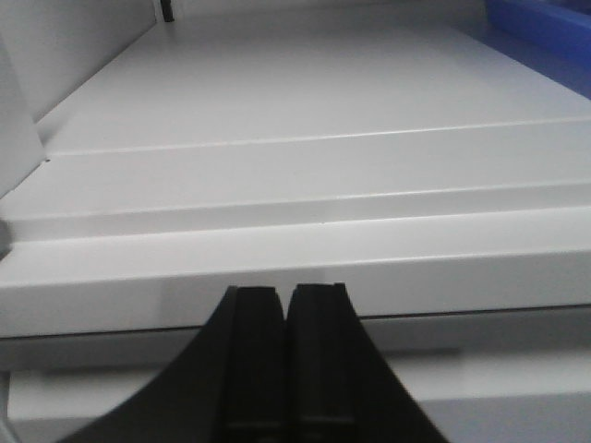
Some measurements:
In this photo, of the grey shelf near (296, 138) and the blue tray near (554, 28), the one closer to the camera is the grey shelf.
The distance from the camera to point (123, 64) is 368 millimeters.
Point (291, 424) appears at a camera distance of 70 millimeters.
